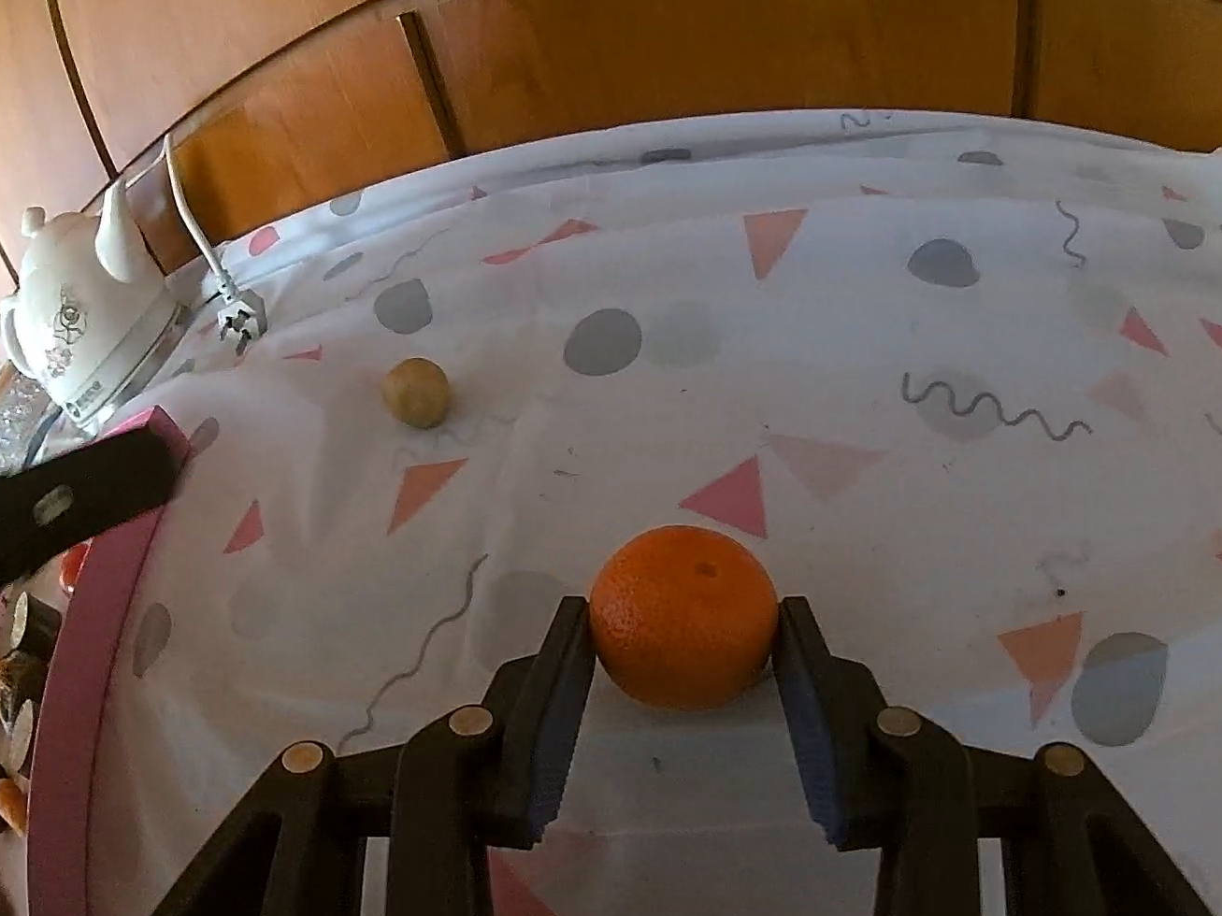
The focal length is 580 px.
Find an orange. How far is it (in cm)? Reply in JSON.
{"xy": [684, 617], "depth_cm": 10.0}
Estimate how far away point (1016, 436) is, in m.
0.157
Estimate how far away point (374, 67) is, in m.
0.281
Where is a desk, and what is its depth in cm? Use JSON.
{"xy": [882, 404], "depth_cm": 17.3}
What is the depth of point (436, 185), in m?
0.324
